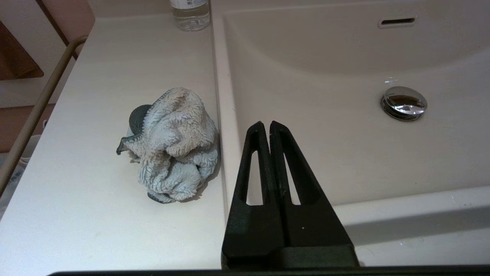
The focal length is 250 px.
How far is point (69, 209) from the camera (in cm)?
24.7
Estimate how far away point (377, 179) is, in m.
0.285
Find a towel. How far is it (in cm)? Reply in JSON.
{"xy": [172, 143], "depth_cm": 21.2}
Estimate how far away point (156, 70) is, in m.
0.407
